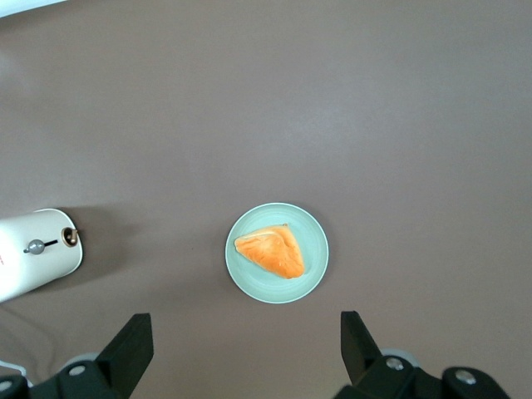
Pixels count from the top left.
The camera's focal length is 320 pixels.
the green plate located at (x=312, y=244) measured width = 7.8 in
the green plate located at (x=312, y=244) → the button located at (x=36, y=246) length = 18.4 in
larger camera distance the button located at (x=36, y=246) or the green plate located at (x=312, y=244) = the green plate
